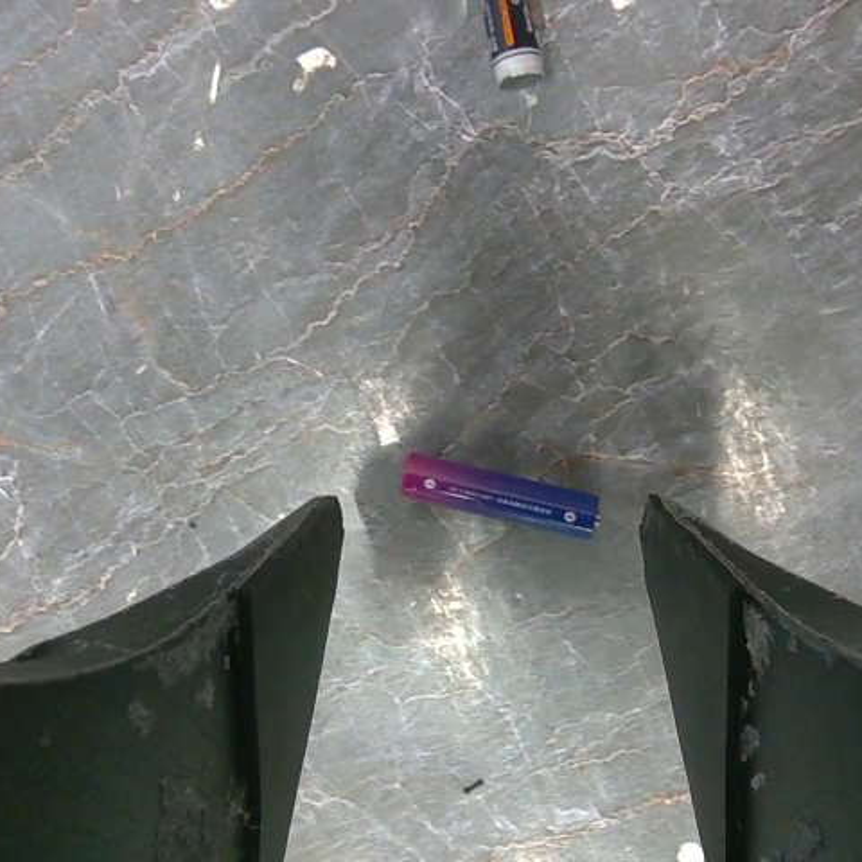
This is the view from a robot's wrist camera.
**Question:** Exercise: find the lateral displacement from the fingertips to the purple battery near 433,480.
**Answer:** Centering the tool tip on the purple battery near 433,480 calls for a sideways translation of 12 millimeters left.

